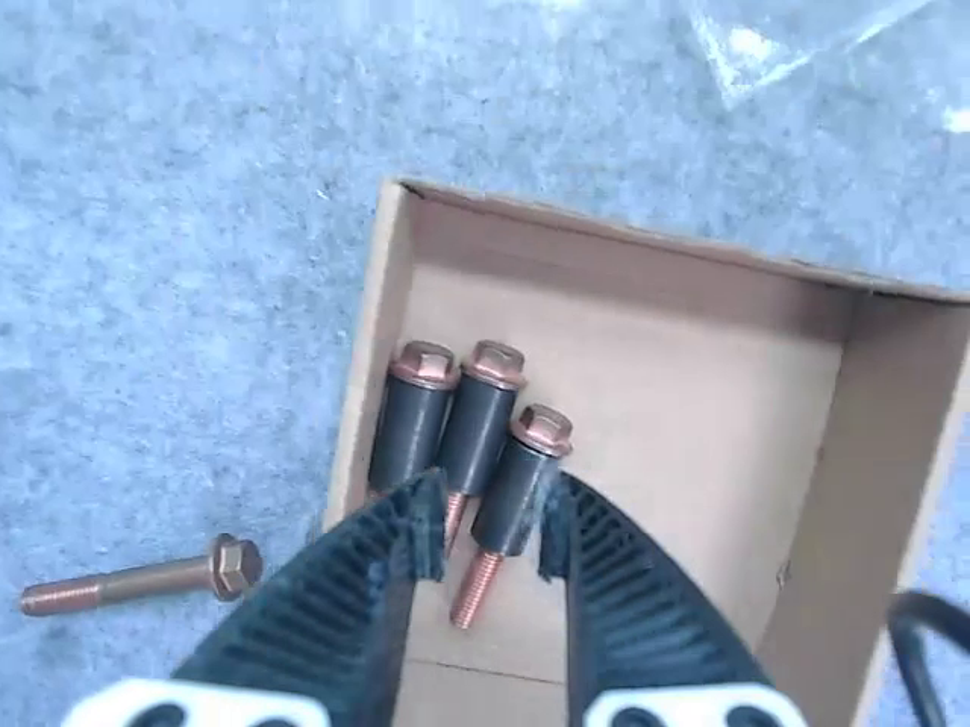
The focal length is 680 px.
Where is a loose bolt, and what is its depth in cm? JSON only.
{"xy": [137, 579], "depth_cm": 21.3}
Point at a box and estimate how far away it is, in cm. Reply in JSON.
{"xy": [667, 379], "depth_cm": 21.7}
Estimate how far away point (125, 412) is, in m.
0.212
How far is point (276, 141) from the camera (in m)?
0.199
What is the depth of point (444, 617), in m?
0.229
